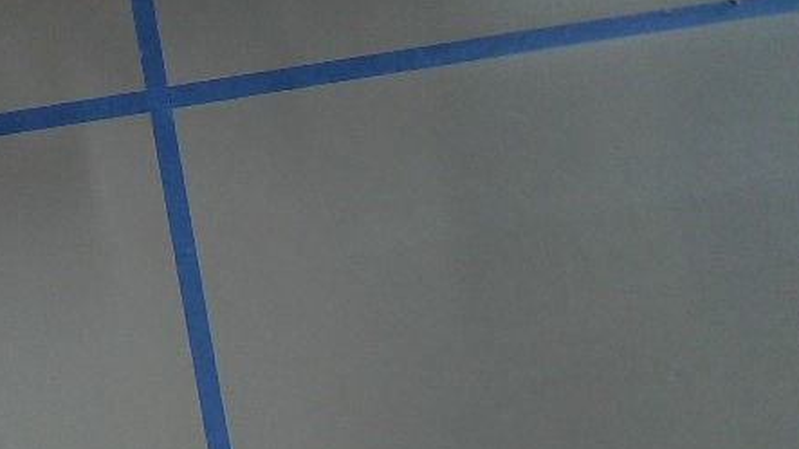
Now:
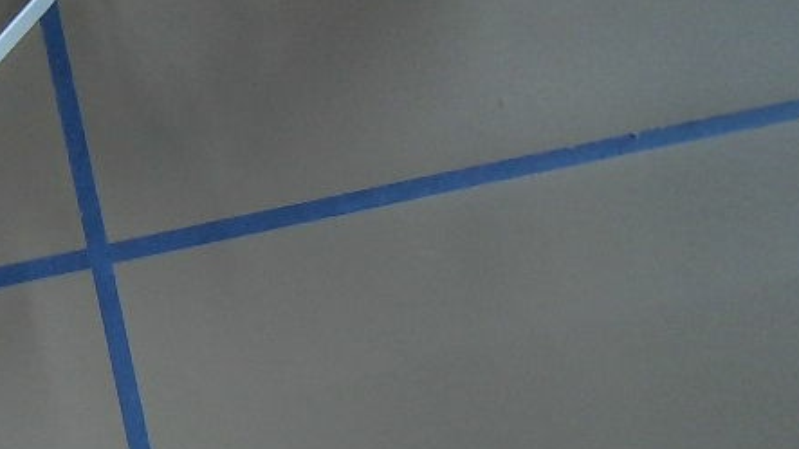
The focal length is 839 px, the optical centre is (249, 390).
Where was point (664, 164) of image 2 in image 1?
[765, 35]
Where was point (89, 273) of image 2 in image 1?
[147, 117]
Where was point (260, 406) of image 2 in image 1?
[323, 269]
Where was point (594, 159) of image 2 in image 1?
[691, 24]
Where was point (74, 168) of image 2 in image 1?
[136, 4]
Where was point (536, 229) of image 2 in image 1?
[625, 96]
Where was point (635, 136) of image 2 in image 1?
[736, 2]
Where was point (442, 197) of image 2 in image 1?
[528, 56]
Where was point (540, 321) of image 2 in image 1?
[623, 195]
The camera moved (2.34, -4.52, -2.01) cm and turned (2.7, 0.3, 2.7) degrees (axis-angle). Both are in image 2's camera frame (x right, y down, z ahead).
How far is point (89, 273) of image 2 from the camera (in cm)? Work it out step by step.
Same point in image 1: (147, 117)
Lens distortion: small
Corrected for the turn = (147, 117) rotated by (-2.7, -0.3, -2.7) degrees = (132, 165)
Parallax in y = 165 - 273 = -108 px
Pixels from centre = 165 - 390 = -225 px
Depth = (focal length * move down - pixels from centre * move ahead) / parallax = (839 * (-4.52) - (-225) * (-2.01)) / (-108) = (-3792.28 - 452.25) / (-108) = -4244.53 / (-108) = 39.3 cm
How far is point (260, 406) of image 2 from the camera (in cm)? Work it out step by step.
Same point in image 1: (323, 269)
Lens distortion: small
Corrected for the turn = (323, 269) rotated by (-2.7, -0.3, -2.7) degrees = (313, 306)
Parallax in y = 306 - 406 = -100 px
Pixels from centre = 306 - 390 = -84 px
Depth = (focal length * move down - pixels from centre * move ahead) / parallax = (839 * (-4.52) - (-84) * (-2.01)) / (-100) = (-3792.28 - 168.84) / (-100) = -3961.12 / (-100) = 39.6 cm
